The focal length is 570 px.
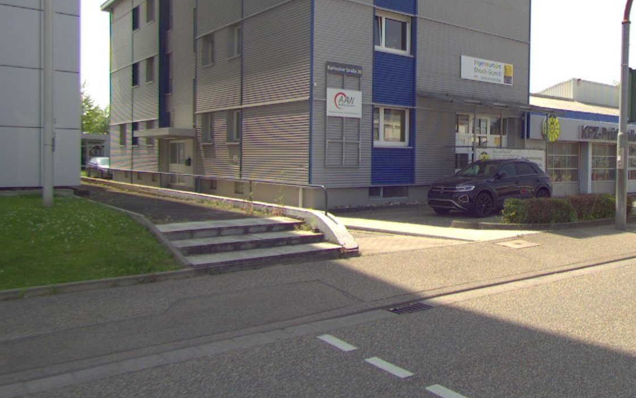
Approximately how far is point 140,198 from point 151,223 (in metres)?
5.51

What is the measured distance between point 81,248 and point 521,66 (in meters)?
18.8

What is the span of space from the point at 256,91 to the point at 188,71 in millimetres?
7022

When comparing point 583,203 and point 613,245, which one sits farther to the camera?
point 583,203

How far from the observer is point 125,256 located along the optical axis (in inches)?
281

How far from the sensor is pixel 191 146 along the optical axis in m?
25.6

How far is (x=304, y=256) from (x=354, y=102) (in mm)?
10056

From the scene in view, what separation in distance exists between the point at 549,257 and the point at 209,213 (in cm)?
550

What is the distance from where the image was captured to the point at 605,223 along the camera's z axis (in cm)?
1216

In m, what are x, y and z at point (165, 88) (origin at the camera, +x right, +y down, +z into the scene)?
(-7.11, -5.06, 27.92)

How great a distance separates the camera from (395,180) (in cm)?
1842

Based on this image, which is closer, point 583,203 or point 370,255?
point 370,255

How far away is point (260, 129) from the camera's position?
19.1 m

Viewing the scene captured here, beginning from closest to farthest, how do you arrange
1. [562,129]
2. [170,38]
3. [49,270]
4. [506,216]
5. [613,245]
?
1. [49,270]
2. [613,245]
3. [506,216]
4. [562,129]
5. [170,38]

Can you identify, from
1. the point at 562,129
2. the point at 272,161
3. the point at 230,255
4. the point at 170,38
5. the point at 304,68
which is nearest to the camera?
the point at 230,255

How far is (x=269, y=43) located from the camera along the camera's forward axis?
60.3 feet

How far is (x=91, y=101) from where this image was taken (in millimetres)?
57613

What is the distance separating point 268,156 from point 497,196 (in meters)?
7.54

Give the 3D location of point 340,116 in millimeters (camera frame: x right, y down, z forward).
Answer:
(712, -2386, 16996)

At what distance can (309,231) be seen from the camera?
881 cm

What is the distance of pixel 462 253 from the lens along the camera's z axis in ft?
28.0

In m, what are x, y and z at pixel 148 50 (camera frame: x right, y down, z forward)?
(-8.16, -7.00, 28.74)

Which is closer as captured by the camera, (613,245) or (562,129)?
(613,245)
